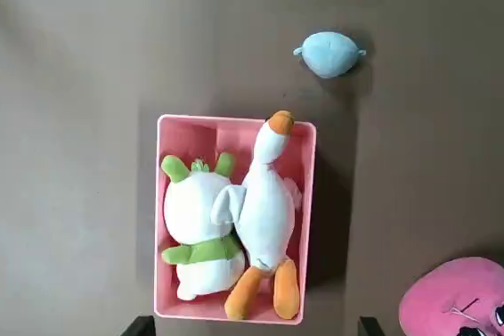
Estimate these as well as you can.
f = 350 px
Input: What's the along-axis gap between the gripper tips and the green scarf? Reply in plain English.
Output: 38.9 centimetres ahead.
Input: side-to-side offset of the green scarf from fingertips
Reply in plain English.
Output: Just about 7.8 centimetres to the left.
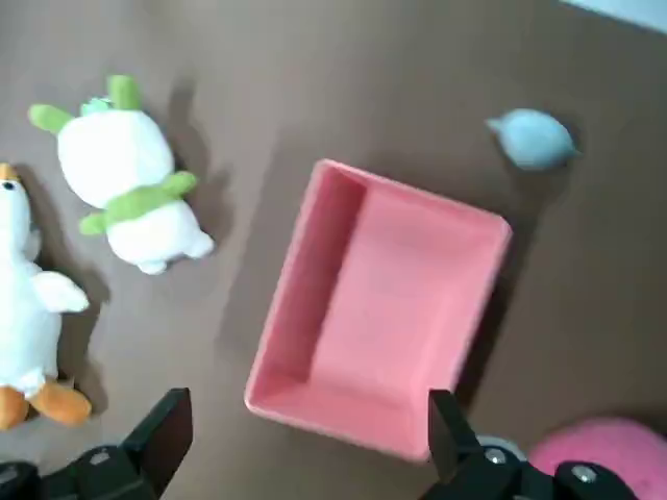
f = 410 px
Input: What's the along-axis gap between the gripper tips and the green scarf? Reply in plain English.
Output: 34.5 centimetres ahead.
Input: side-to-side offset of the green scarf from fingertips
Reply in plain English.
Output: Just about 22.8 centimetres to the left.
